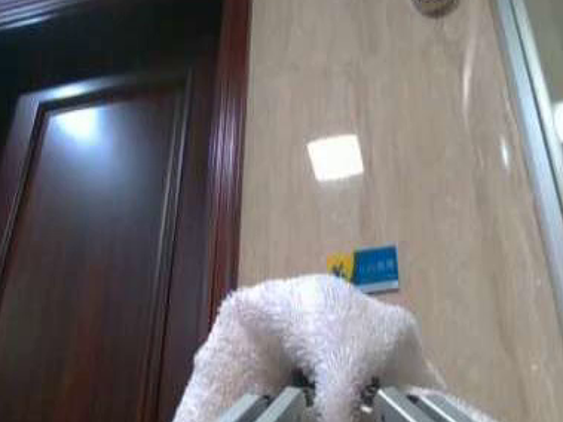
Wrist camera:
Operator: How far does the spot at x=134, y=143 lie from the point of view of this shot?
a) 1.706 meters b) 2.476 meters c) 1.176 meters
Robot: c)
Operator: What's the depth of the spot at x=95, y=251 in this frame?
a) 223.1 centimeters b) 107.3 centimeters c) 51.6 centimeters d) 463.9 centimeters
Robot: b)
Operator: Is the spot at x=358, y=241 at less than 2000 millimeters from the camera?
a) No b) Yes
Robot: b)
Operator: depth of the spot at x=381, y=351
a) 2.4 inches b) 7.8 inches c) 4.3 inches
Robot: b)
